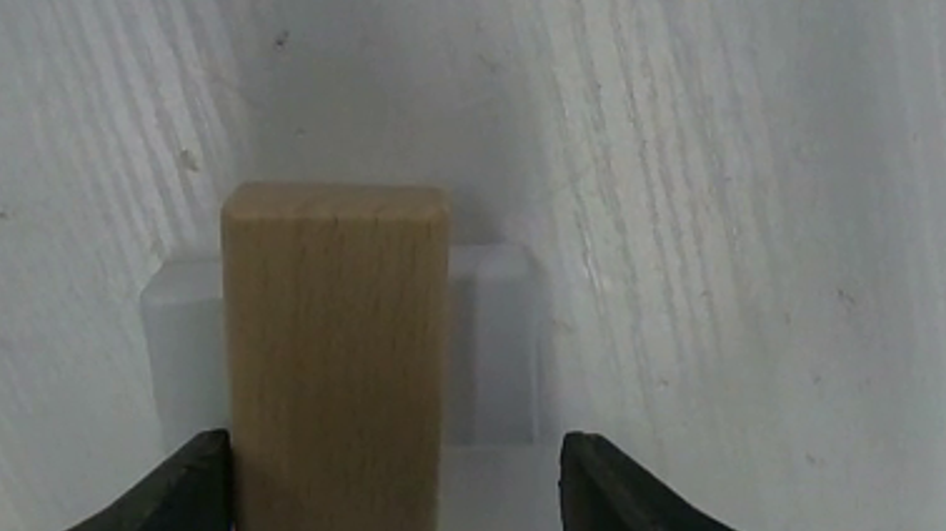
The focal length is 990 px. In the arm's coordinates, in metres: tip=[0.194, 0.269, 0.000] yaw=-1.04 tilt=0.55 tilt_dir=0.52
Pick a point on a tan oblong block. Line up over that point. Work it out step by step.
Tan oblong block: at (336, 386)
Going straight down, the gripper lands at: (403, 432)
Gap right in the picture ≈ -0.009 m
Gap up in the picture ≈ 0.013 m
Picture right, in the arm's axes = (cos(yaw), sin(yaw)) = (cos(-1.04), sin(-1.04)) = (0.506, -0.862)
Picture up, in the arm's axes = (-sin(yaw), cos(yaw)) = (0.862, 0.506)
Move = gap right × picture right + gap up × picture up = -0.009 × (0.506, -0.862) + 0.013 × (0.862, 0.506) = (0.007, 0.014) m
New position = tip + move = (0.194, 0.269) + (0.007, 0.014) = (0.201, 0.283) m
Distance to move = √(0.007² + 0.014²) = 0.016 m
Already lined up (within 0.02 m)? 0.016 < 0.02, so yes
